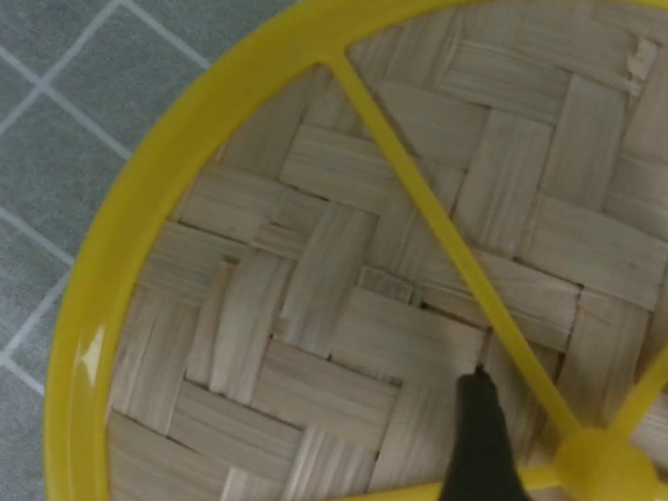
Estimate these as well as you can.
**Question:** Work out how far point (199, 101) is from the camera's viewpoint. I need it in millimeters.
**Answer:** 164 millimeters

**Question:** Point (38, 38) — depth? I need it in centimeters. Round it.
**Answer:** 23 centimeters

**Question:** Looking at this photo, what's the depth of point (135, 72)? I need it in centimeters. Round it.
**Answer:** 23 centimeters

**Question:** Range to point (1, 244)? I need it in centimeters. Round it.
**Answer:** 23 centimeters

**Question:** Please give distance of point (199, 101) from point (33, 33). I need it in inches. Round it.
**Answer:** 4 inches

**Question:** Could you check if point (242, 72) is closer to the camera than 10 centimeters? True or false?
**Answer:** false

